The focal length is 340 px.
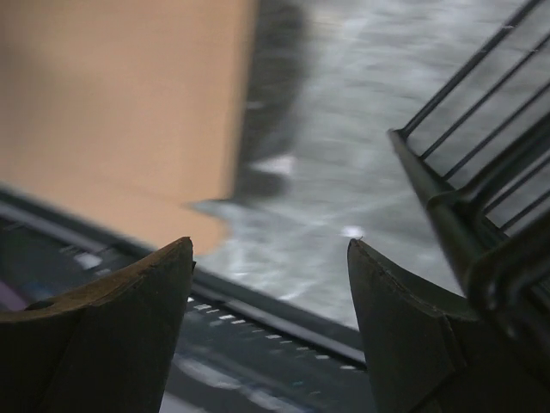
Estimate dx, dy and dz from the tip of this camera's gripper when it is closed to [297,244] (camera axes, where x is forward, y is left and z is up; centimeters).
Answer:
(9.1, -1.7, -1.0)

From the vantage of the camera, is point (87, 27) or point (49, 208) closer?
point (87, 27)

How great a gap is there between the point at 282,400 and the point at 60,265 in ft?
0.781

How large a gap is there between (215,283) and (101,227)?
11.2 cm

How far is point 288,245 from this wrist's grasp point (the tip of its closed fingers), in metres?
0.095

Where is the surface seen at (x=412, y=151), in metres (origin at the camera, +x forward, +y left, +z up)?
(0.200, -0.077, 0.032)

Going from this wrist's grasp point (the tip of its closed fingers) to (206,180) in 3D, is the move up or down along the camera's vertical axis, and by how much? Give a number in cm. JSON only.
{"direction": "up", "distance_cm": 3.1}

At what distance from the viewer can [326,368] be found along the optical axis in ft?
0.872

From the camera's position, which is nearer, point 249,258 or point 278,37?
point 278,37

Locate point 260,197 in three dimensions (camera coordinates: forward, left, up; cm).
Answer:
(23.8, 1.4, 0.5)

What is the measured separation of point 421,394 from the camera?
0.235ft

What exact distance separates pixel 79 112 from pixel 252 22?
0.415 ft

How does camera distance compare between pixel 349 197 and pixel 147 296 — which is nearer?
pixel 147 296

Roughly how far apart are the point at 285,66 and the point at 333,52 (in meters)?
0.029

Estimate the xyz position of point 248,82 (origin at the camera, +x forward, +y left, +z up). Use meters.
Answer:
(0.215, 0.021, 0.078)

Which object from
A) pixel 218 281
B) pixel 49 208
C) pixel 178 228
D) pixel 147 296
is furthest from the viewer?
pixel 49 208

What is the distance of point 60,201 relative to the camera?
0.236 metres

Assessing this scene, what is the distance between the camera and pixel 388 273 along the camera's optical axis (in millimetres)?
101

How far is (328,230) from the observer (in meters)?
0.231

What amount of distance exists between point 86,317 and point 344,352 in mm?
228

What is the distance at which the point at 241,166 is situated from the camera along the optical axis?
234 millimetres

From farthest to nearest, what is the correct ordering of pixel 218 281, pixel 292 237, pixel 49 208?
pixel 49 208 → pixel 218 281 → pixel 292 237

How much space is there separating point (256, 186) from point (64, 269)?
21.5 centimetres

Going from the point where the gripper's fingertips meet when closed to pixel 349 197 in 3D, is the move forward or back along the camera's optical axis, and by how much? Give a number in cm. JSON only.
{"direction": "forward", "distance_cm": 7.0}

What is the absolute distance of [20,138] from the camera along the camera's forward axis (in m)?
0.243

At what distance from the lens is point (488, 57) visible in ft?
0.577

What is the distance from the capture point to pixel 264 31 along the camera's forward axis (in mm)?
203
